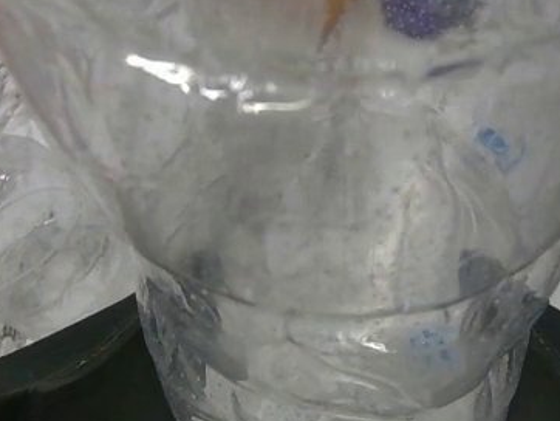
The surface at column 92, row 395 lies at roughly 0.086 m from the camera.
Between the surface at column 20, row 342 and the surface at column 129, row 407, the more distant from the lens is the surface at column 20, row 342.
From the viewpoint of this photo, the surface at column 62, row 345 is 0.095 m away.
